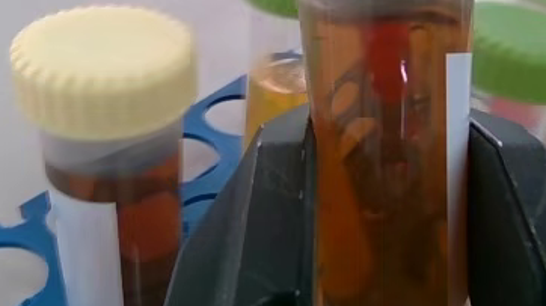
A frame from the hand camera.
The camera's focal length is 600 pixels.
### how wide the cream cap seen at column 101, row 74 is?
approx. 3.5cm

